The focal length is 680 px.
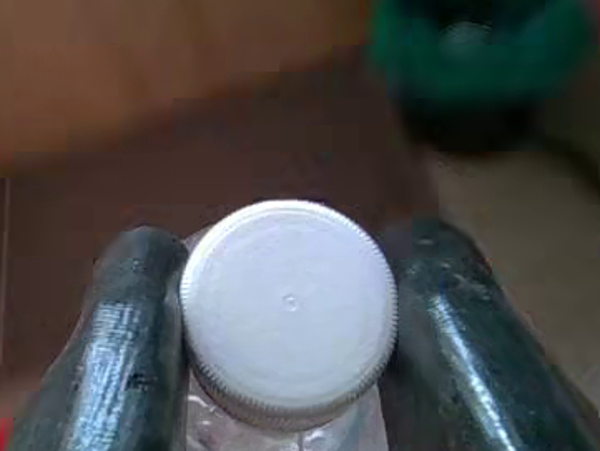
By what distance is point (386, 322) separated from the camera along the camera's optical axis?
0.083m

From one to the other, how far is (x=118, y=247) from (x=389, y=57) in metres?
0.940

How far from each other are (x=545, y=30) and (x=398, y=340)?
35.34 inches

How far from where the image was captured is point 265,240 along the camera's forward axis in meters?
0.086

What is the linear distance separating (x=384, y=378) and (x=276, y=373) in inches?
0.71

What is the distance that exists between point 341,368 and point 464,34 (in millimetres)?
1007

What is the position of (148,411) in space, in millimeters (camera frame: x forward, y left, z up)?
(61, 14, -17)

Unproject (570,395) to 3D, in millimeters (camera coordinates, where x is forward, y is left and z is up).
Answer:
(66, -26, -16)

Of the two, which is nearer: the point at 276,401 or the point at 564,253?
the point at 276,401

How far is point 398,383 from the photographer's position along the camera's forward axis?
3.28 inches

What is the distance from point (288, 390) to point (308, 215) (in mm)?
23

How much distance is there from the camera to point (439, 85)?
95.6cm

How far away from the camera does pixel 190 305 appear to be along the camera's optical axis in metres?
0.081

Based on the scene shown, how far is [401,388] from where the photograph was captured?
81 mm

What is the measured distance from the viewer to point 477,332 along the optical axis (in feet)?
0.235

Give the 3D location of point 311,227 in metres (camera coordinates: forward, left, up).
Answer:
(0.088, -0.001, 0.000)

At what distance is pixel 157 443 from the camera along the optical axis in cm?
5.9

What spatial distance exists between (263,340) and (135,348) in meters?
0.018

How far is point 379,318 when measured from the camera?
0.083m
